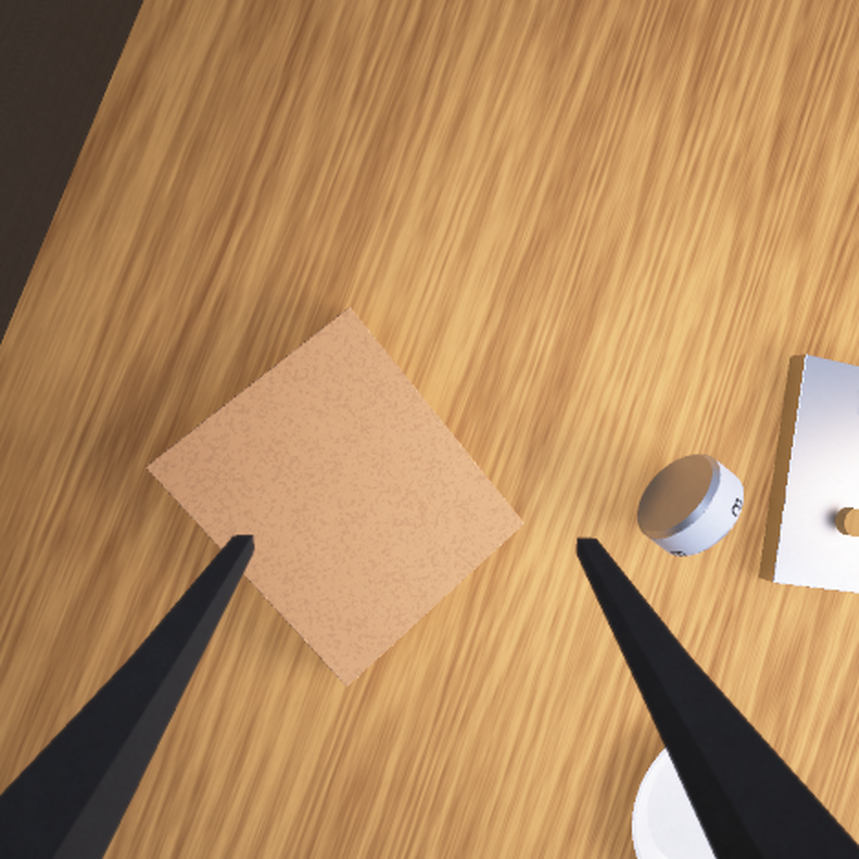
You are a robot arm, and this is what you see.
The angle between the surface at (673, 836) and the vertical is 90 degrees.
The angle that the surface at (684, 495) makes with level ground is 90 degrees.
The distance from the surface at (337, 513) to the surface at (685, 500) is 27.6 cm.
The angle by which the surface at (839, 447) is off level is 0 degrees.
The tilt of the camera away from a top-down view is 13 degrees.
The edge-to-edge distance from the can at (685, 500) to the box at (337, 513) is 10.5 cm.
